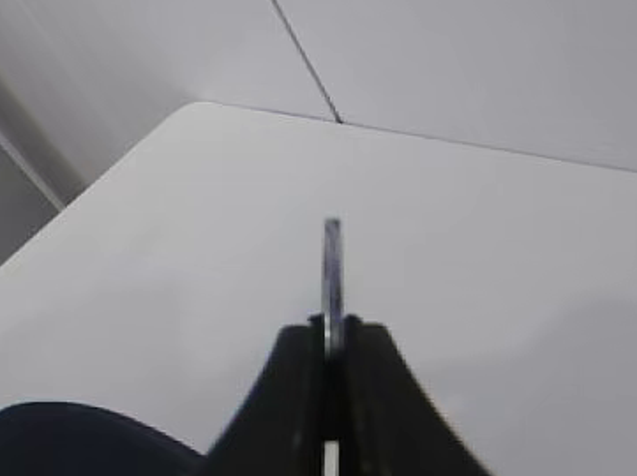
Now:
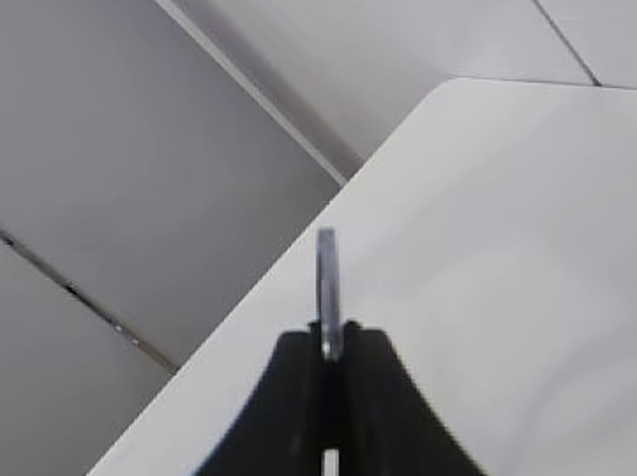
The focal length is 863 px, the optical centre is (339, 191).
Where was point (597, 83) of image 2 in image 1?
[339, 120]
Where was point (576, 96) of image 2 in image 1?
[319, 128]
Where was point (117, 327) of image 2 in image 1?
out of view
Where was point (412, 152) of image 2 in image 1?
[151, 171]
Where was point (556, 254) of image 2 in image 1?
[298, 274]
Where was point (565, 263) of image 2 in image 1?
[306, 282]
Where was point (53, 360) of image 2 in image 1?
out of view
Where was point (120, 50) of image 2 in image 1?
out of view
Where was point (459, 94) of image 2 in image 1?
[203, 118]
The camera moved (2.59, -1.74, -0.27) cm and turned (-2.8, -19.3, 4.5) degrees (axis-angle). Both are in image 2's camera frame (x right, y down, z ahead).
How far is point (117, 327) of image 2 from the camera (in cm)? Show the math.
Match in image 1: out of view, so can't triangulate
Depth by eye ≈ 123.2 cm
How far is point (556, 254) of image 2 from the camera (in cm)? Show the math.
Match in image 1: (298, 274)
Lens distortion: small
Corrected for the turn = (298, 274) rotated by (2.8, 19.3, -4.5) degrees = (601, 225)
Disparity in x = 601 - 556 = 45 px
Pixels from centre = 601 - 339 = 262 px
Depth = (focal length * move right - pixels from centre * move ahead) / disparity = (863 * 2.59 - 262 * (-0.27)) / 45 = (2235.17 - (-70.74)) / 45 = 2305.91 / 45 = 51.2 cm
